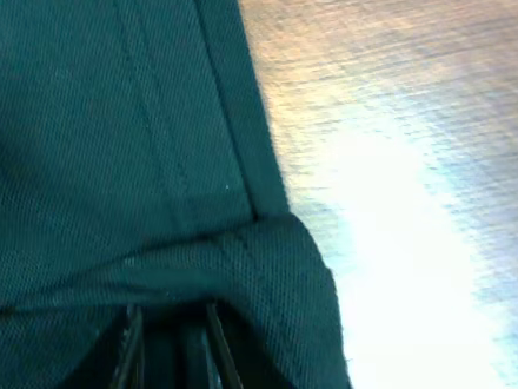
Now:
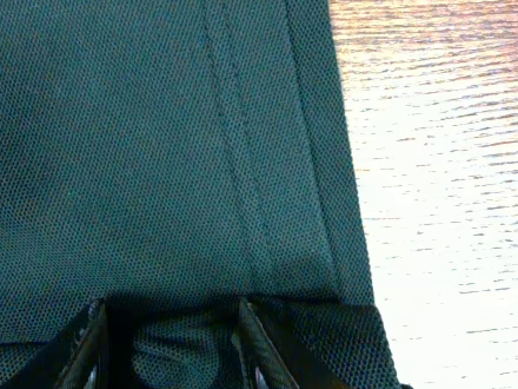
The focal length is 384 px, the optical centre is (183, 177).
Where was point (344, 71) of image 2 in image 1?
[257, 12]
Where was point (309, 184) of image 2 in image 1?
[230, 118]
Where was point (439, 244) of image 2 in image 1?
[364, 171]
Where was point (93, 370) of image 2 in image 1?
on the gripper
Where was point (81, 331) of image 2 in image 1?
on the gripper
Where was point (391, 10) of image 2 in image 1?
out of view
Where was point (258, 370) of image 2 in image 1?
on the gripper
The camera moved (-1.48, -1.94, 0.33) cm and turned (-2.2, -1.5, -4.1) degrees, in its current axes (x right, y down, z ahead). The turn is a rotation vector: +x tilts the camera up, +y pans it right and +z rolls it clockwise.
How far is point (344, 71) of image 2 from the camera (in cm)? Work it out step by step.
Match in image 1: (257, 12)
Lens distortion: small
Without the rotation = (257, 12) rotated by (2.2, 1.5, 4.1) degrees = (281, -1)
Disparity in y = -1 - 71 = -72 px
Pixels from centre = -1 - 177 = -178 px
Depth = (focal length · move down - pixels from centre · move ahead) / disparity = (384 · (-1.94) - (-178) · 0.33) / (-72) = (-744.96 - (-58.74)) / (-72) = -686.22 / (-72) = 9.5 cm
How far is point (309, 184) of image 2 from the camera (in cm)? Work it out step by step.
Match in image 1: (230, 118)
Lens distortion: small
Without the rotation = (230, 118) rotated by (2.2, 1.5, 4.1) degrees = (245, 106)
Disparity in y = 106 - 184 = -78 px
Pixels from centre = 106 - 177 = -71 px
Depth = (focal length · move down - pixels from centre · move ahead) / disparity = (384 · (-1.94) - (-71) · 0.33) / (-78) = (-744.96 - (-23.43)) / (-78) = -721.53 / (-78) = 9.3 cm
